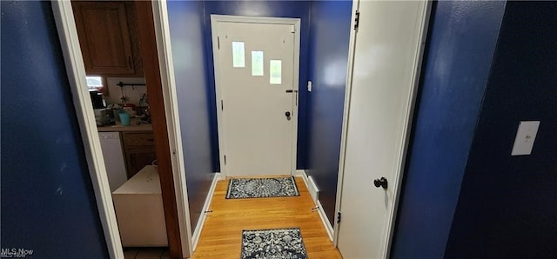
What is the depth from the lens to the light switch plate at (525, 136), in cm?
72.3
